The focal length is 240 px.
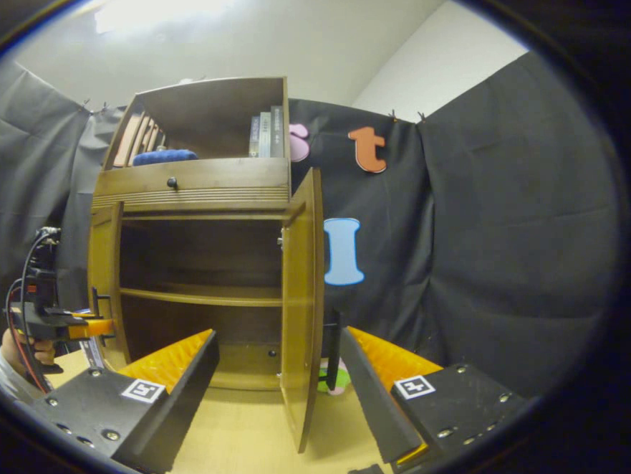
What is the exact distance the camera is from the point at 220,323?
0.79 metres

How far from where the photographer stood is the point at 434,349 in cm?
87.6

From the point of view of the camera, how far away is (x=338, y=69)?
1.85 m

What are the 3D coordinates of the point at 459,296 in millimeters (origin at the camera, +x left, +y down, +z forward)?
(-613, 272, 801)

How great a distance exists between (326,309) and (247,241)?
440 millimetres

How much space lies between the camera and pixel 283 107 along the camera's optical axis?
0.62 metres

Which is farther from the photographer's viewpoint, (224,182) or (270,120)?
(270,120)

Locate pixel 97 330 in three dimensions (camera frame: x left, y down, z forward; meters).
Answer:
(0.298, 0.154, 0.187)

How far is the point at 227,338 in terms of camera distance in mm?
786

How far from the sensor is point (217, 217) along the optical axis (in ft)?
1.60

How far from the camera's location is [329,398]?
0.51m

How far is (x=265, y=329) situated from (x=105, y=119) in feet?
4.88

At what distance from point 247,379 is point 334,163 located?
1.00 m

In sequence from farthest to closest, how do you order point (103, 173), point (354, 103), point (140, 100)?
point (354, 103), point (140, 100), point (103, 173)

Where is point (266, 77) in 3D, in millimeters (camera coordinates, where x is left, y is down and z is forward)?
(143, -638, 619)

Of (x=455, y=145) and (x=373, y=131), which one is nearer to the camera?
(x=455, y=145)

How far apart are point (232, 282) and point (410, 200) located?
2.901 feet

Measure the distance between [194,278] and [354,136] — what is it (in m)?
1.05

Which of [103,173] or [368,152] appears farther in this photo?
[368,152]

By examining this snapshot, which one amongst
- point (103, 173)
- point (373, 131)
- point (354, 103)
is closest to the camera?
point (103, 173)

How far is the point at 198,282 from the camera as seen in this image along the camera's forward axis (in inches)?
31.08

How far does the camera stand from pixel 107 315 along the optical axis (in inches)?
10.09

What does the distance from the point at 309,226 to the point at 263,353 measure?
68.6 cm
